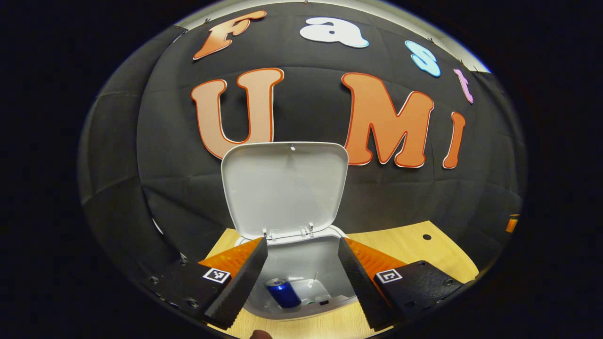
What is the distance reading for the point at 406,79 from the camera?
31.2cm

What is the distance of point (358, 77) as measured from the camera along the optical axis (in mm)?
317

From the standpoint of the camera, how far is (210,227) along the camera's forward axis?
1.902 ft

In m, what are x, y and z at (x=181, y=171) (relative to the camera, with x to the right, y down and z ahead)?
(-0.442, -0.015, 0.427)

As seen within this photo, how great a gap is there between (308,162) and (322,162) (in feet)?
0.086

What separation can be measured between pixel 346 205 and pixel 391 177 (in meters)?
0.200

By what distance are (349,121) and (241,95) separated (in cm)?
31.0

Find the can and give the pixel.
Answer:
(283,292)

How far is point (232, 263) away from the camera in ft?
0.277

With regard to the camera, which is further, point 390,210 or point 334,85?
point 390,210

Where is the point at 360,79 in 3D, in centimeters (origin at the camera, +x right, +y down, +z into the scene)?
(16.5, -30.4, 31.8)

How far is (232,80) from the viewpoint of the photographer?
12.57 inches

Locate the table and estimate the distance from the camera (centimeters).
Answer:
(414, 245), 47.9 centimeters

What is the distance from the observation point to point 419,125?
37.1cm

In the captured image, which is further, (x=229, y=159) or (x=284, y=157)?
(x=284, y=157)

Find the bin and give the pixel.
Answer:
(301, 256)

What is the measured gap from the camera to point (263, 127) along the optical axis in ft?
1.235

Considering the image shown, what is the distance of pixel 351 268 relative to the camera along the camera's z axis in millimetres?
94

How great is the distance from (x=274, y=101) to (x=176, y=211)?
638 millimetres

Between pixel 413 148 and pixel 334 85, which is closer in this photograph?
pixel 334 85
